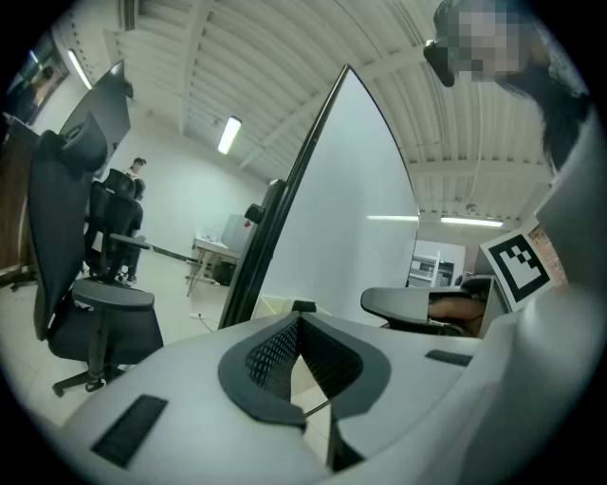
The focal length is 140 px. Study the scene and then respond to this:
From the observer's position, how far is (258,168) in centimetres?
350.2

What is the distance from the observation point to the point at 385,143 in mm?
464

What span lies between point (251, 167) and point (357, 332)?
14.030 feet

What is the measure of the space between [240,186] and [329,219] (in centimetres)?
382.1

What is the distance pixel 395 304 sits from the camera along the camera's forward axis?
0.355 feet

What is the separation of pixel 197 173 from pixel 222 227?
144.3cm

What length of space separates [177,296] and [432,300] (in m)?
2.628

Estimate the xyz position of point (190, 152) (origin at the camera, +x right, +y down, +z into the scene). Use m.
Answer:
(-2.663, -2.093, 2.530)

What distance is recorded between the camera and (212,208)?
3.062 meters

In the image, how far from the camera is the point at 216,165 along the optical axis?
2973mm

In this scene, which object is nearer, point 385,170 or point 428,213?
point 385,170

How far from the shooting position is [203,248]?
7.974 feet

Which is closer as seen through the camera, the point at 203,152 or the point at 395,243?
the point at 395,243

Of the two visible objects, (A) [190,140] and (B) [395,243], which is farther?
(A) [190,140]

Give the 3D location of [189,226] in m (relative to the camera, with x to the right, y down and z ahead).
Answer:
(-2.607, -0.334, 2.764)

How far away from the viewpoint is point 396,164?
22.31 inches

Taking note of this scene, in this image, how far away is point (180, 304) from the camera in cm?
154.2
